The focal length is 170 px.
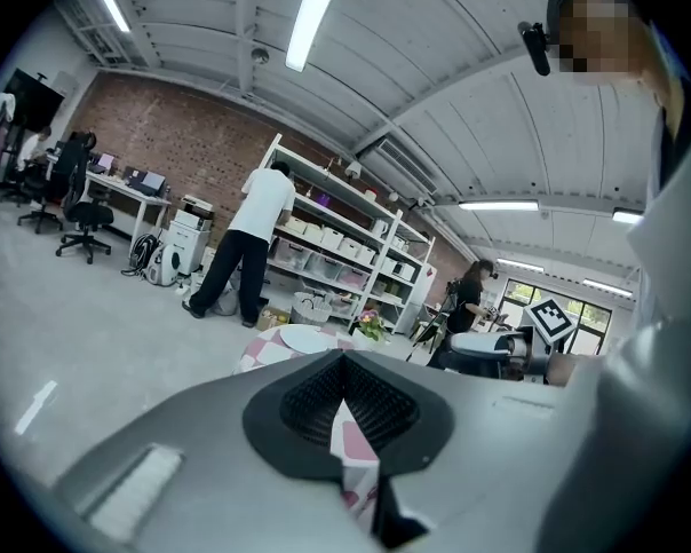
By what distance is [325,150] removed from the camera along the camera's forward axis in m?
2.353

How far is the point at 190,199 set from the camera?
145.3 centimetres

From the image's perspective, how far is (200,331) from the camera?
1.075 metres

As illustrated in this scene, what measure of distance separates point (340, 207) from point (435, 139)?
169.7 centimetres

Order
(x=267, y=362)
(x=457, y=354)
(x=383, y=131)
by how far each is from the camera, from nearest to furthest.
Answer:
(x=457, y=354), (x=267, y=362), (x=383, y=131)

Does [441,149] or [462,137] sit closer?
[462,137]

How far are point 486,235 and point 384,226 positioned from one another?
3.066 m

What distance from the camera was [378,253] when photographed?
2.630 metres

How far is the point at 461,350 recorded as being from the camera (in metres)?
0.181

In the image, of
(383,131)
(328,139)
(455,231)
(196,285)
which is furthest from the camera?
(455,231)

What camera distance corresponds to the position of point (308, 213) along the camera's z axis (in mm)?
2445

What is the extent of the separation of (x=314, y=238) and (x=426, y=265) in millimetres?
2137

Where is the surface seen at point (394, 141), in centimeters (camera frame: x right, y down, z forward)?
(69.7, -190.0, 201.0)

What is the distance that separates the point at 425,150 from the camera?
2.013 metres

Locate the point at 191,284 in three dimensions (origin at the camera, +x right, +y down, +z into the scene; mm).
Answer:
(-1592, 101, 1442)

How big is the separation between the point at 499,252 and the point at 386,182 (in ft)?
12.881

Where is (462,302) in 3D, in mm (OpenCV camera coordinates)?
(1137, 265, 1500)

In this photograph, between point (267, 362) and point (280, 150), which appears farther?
point (280, 150)

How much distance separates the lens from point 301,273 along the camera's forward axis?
2.043 metres

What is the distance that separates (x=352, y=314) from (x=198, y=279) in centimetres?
203.4

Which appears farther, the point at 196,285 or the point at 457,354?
the point at 196,285

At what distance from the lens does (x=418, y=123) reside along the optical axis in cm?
157.9

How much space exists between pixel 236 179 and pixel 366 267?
2.276 meters
